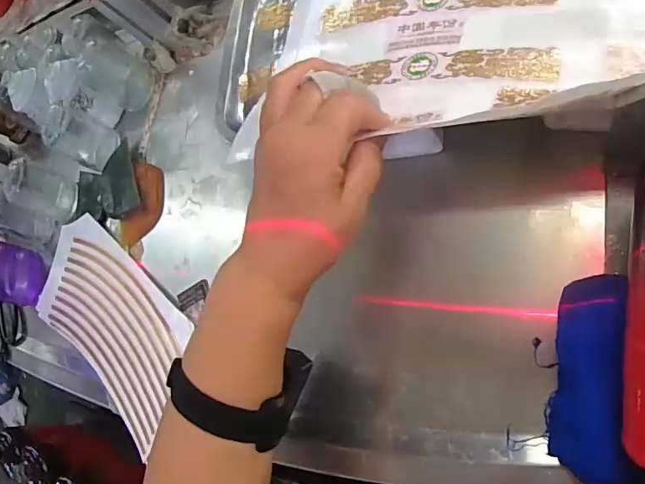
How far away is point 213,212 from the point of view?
1.568ft

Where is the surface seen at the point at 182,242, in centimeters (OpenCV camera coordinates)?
(-13.8, 0.2, 49.2)

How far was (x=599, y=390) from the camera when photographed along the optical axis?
25.7 centimetres

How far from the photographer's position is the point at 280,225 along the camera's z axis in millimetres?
292

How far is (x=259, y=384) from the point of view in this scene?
0.30 metres

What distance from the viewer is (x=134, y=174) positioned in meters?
0.53

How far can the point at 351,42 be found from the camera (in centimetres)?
37.8

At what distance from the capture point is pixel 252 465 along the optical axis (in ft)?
0.99

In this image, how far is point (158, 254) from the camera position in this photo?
50.5 centimetres

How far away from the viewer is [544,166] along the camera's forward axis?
14.74 inches
